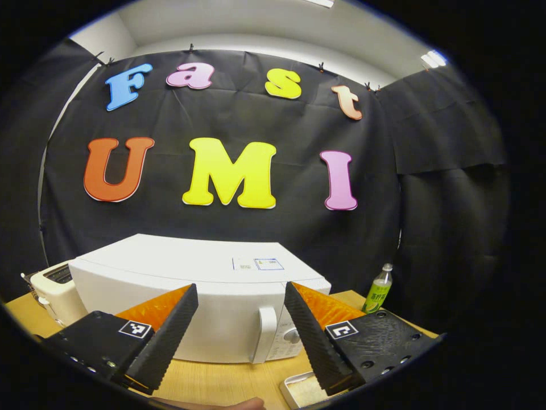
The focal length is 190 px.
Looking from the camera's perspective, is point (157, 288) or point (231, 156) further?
point (231, 156)

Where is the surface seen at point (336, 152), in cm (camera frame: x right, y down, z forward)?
(27.3, -24.3, 70.2)

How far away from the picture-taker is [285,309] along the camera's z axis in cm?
20.7

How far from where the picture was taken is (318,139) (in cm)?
69.8

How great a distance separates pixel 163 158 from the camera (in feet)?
1.726

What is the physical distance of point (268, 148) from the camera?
2.101 ft

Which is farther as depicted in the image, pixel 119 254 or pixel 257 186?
pixel 257 186

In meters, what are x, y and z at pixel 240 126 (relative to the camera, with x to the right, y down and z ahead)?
(-0.114, -0.340, 0.623)

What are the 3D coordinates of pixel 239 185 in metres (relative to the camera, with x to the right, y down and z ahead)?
(-0.113, -0.076, 0.603)

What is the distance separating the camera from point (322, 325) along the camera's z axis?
76 millimetres

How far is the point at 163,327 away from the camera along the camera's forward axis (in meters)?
0.062

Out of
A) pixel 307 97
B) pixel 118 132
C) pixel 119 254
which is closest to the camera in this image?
pixel 119 254

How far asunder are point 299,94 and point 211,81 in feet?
1.326

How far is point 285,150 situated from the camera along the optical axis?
0.663m

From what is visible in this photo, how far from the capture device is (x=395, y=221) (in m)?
0.792

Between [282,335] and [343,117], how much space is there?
0.940m

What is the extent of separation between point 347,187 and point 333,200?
9.4 centimetres

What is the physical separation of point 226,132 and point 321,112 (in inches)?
17.69

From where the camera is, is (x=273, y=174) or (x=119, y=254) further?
(x=273, y=174)

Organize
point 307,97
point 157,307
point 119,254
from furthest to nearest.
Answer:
point 307,97 > point 119,254 > point 157,307

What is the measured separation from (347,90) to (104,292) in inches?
50.08

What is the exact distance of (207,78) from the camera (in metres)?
0.585

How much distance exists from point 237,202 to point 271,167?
188 millimetres
